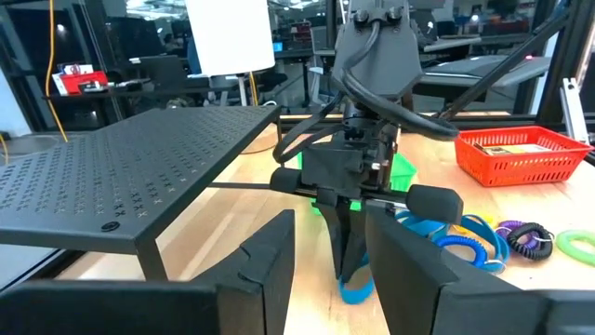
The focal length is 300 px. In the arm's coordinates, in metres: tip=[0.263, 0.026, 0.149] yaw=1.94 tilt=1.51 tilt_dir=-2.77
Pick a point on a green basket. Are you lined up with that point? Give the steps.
Green basket: at (403, 171)
Spot straight below the gripper: below the image
Error right in the image ~ 0.140 m
Error up in the image ~ 0.337 m
Image right, in the arm's axes = (cos(yaw), sin(yaw)) = (cos(1.94), sin(1.94)) = (-0.361, 0.933)
Image up, in the arm's axes = (-sin(yaw), cos(yaw)) = (-0.933, -0.361)
Move = error right * image right + error up * image up = 0.140 * (-0.361, 0.933) + 0.337 * (-0.933, -0.361) = (-0.365, 0.009) m
New position = tip + move = (0.263, 0.026) + (-0.365, 0.009) = (-0.102, 0.035) m
Distance to move = sqrt((-0.365)**2 + 0.009**2) = 0.365 m
Lined up (within 0.02 m)? 0.365 >= 0.02, so no
